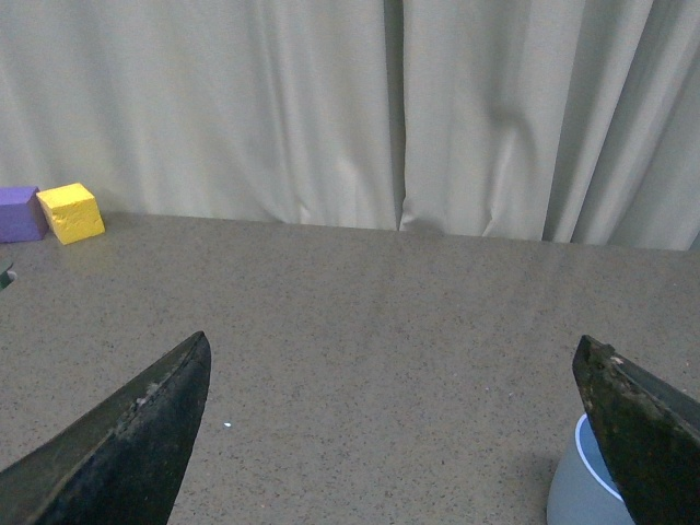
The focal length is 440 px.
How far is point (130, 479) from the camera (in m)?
0.069
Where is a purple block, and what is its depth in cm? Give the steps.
Position in the image: (20, 213)
Edges: (24, 187), (24, 241)
Span in the image = 241 - 187 = 54 px
Physical span ≈ 7.8 cm
Depth = focal length × physical span / span in the image = 440 × 7.8 / 54 = 63.6 cm
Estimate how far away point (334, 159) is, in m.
0.642
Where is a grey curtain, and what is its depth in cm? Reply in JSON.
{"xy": [383, 109], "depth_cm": 59.3}
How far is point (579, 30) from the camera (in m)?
0.530
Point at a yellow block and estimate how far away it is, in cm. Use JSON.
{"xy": [71, 211], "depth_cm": 61.0}
